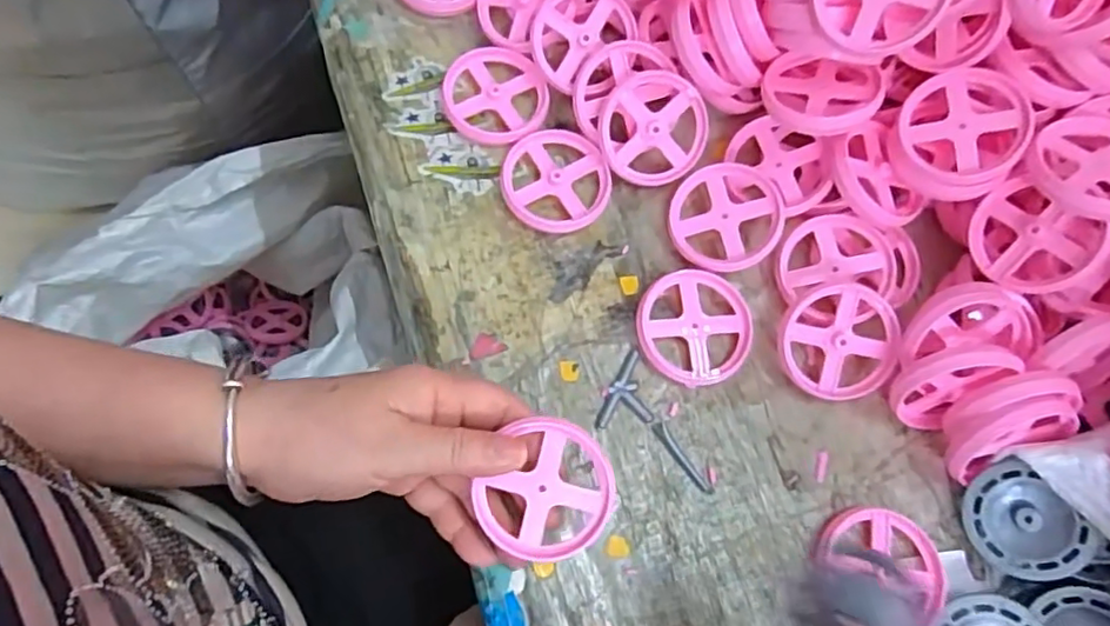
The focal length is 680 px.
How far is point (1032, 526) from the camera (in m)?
0.351
